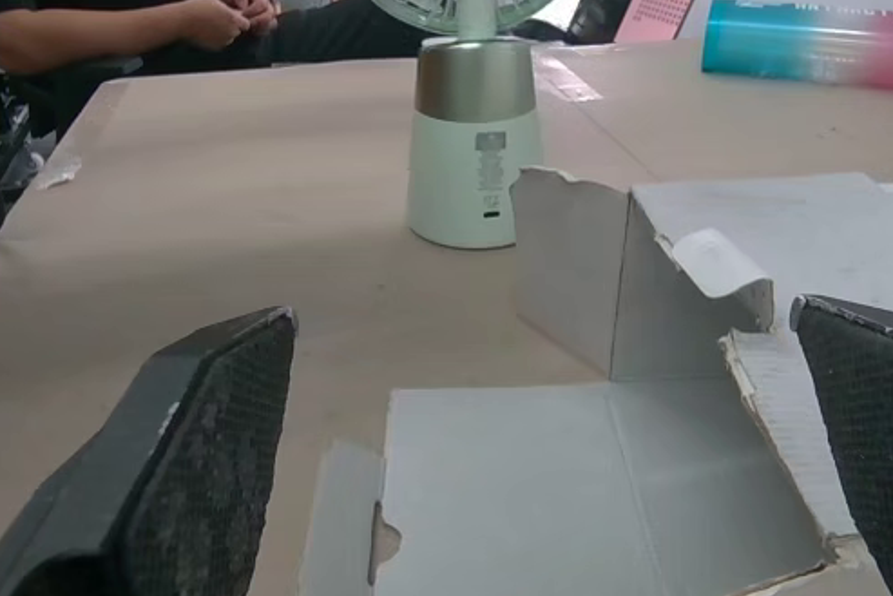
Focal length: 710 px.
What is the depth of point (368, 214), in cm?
39.3
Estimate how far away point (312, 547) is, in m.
0.206
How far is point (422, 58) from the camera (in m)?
0.343
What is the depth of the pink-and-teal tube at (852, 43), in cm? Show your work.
Physical span ≈ 6.0 cm
Edge pixels: (850, 84), (855, 10)
Span in pixels = √((855 − 850)² + (84 − 10)²) = 74 px
Depth = focal length × physical span ÷ span in pixels = 710 × 6.0 ÷ 74 = 57.6 cm
